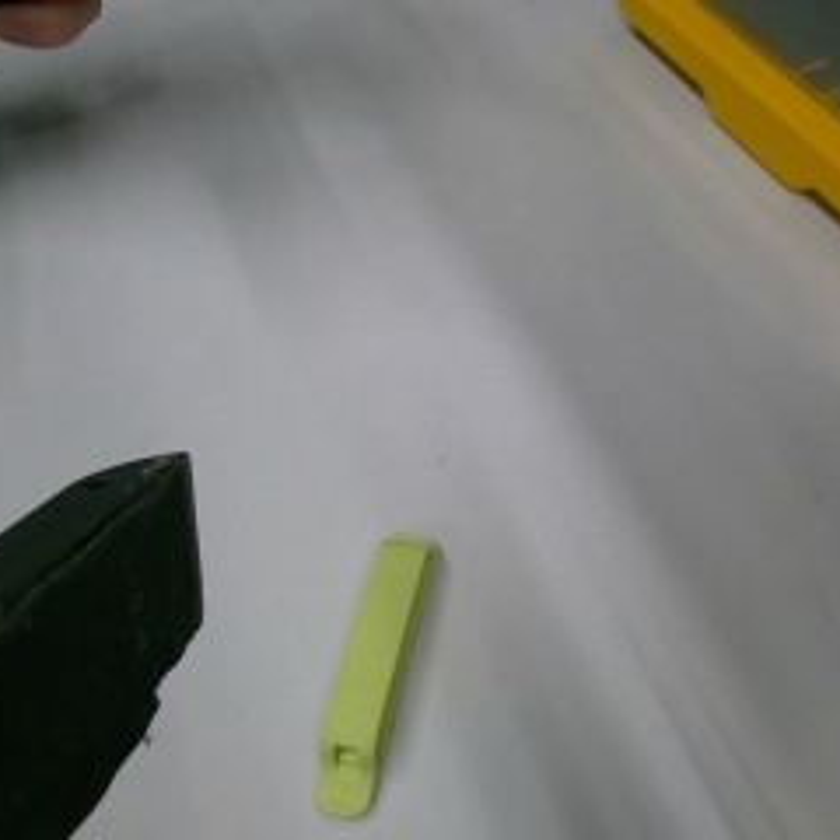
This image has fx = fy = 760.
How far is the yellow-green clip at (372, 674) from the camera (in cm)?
18.1
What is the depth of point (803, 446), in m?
0.211
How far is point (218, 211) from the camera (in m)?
0.288
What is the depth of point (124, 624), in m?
0.076
